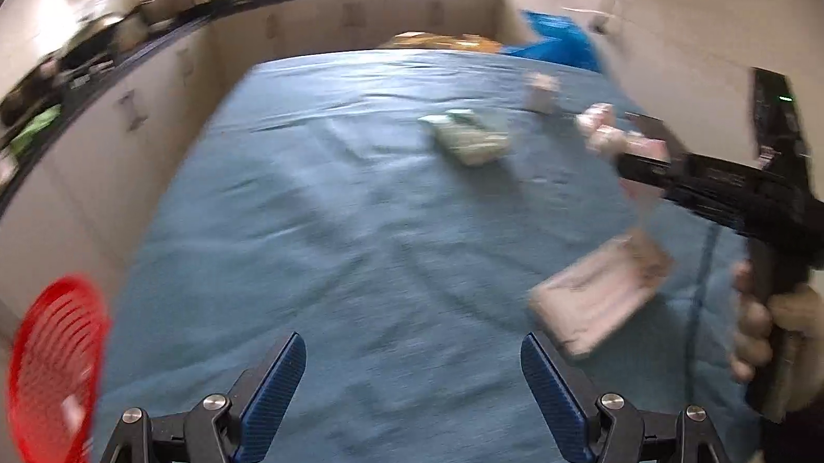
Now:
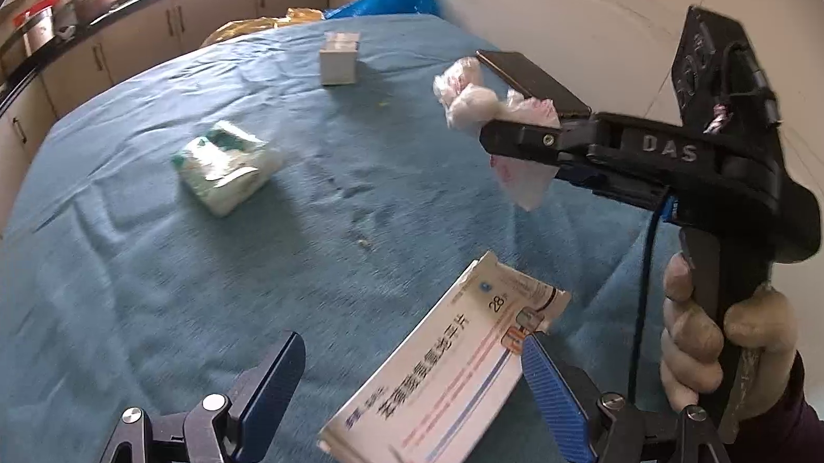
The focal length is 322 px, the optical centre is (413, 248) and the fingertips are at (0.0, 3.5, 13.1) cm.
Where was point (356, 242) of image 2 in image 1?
[559, 208]
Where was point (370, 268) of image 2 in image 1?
[566, 223]
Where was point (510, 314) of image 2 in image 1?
[644, 266]
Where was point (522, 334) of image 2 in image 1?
[645, 280]
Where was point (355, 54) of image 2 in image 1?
[556, 93]
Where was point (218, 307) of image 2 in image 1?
[467, 214]
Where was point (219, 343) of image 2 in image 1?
[468, 234]
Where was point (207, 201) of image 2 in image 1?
[459, 154]
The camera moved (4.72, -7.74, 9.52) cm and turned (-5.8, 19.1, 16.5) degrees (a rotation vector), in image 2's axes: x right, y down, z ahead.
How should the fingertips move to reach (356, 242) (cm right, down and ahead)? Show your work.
In image 1: (559, 208)
Lens distortion: too large to triangulate
Depth ≈ 17.4 cm
Right of the camera = (x - centre x) × depth / focal length = (356 - 413) × 17.4 / 322 = -3.1 cm
Down from the camera = (y - centre y) × depth / focal length = (242 - 248) × 17.4 / 322 = -0.3 cm
Offset = (right, down, depth) - fingertips = (-3.1, -0.3, 17.4) - (0.0, 3.5, 13.1) = (-3.1, -3.8, 4.3) cm
Between the fingers? no
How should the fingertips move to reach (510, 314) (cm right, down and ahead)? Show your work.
In image 1: (644, 266)
Lens distortion: too large to triangulate
Depth ≈ 14.2 cm
Right of the camera ≈ 4.5 cm
Down from the camera ≈ 3.0 cm
Offset = (right, down, depth) - fingertips = (4.5, 3.0, 14.2) - (0.0, 3.5, 13.1) = (4.5, -0.5, 1.1) cm
Between the fingers? maybe
